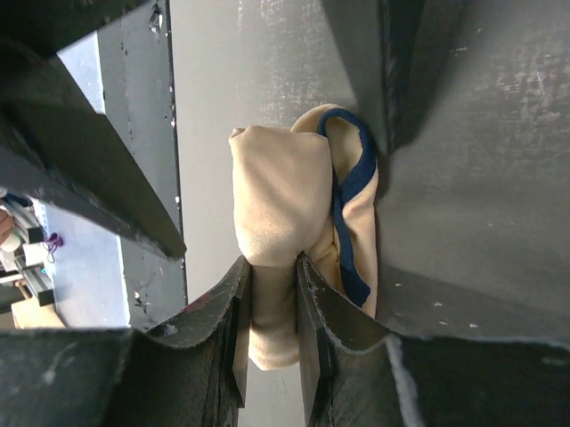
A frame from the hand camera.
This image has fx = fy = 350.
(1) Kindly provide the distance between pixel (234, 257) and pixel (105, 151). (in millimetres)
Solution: Looks like 117 millimetres.
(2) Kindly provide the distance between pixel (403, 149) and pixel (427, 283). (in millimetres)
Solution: Looks like 49 millimetres.
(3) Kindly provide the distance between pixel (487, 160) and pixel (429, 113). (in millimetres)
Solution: Looks like 24 millimetres.
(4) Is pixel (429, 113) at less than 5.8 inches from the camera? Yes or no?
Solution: Yes.
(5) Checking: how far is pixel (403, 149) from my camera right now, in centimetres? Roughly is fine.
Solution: Depth: 12 centimetres.
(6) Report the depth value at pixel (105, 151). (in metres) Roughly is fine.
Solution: Close to 0.11 metres.
